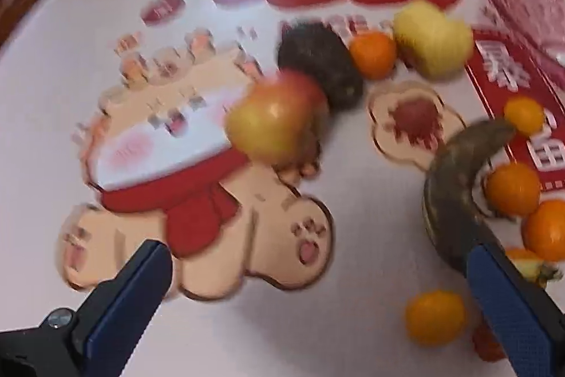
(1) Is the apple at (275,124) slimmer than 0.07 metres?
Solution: Yes
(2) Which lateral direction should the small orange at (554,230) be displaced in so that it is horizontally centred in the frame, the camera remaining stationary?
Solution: Left
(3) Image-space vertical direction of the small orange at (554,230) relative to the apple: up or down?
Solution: Down
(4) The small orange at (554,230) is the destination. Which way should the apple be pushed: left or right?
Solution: Right
